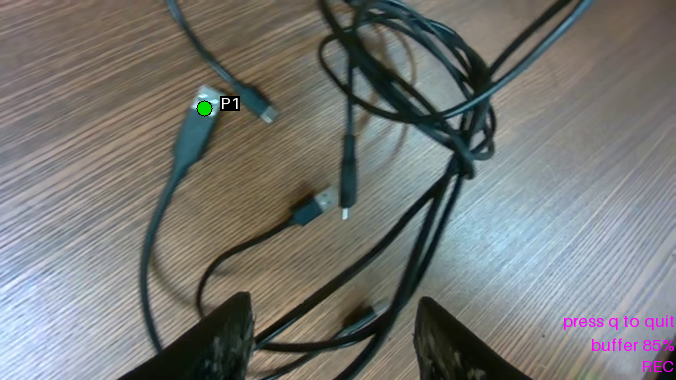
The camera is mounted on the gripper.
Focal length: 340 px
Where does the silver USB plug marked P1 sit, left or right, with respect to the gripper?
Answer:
left
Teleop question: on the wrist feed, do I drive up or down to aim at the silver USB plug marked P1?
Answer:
up
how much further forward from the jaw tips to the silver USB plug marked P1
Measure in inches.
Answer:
approx. 4.2 in
